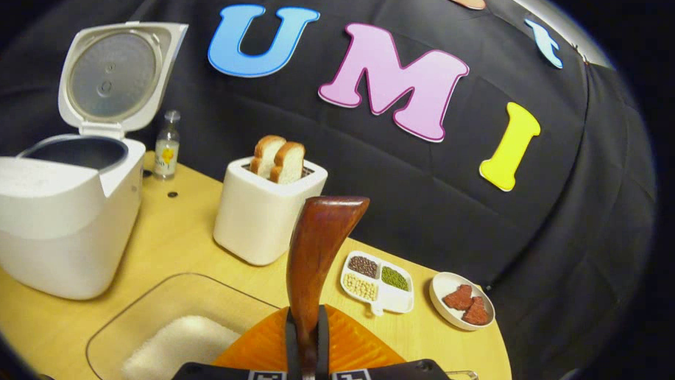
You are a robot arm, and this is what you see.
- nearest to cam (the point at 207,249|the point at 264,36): The point at 207,249.
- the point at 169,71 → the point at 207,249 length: 37 centimetres.
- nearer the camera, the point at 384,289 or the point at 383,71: The point at 384,289.
